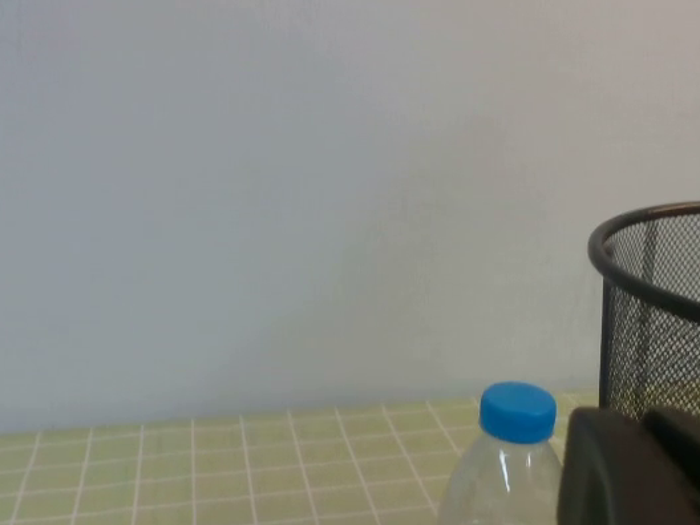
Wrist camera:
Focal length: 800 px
How much distance separates the camera from point (x=234, y=11), in centimetres? Roughly is fine. Its depth is about 68 centimeters.
Please tell me the depth of point (x=530, y=366) as seen from the camera. (in centimetres) Roughly is fine. Point (x=530, y=366) sits about 86 centimeters away.
Okay, point (x=695, y=217) versus point (x=246, y=69): which one's closer to the camera? Point (x=695, y=217) is nearer.
Distance of point (x=291, y=209) relative to point (x=377, y=5), in centimetres? Roughly is fine. approx 19 centimeters
